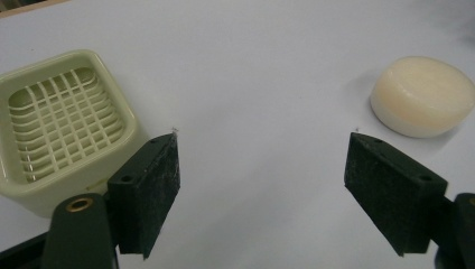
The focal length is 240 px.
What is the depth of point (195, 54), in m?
0.254
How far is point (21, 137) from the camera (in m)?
0.172
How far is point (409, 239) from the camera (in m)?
0.069
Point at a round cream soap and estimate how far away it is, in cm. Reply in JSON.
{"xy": [422, 94], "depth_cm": 17.7}
